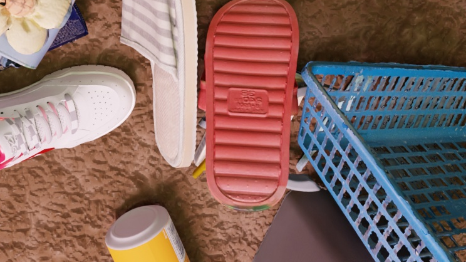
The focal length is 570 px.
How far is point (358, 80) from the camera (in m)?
0.683
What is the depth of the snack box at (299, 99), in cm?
67.1
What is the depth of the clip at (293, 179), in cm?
65.2
